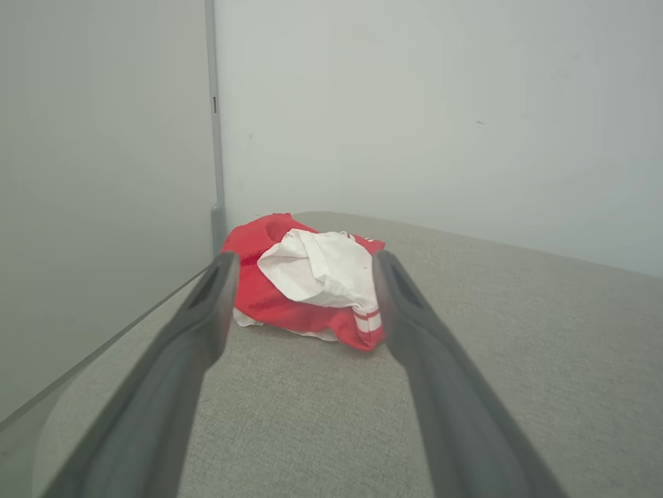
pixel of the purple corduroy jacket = Not visible.
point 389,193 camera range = 75 centimeters.
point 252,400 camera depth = 26 centimeters.
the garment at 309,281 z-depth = 30 centimeters.
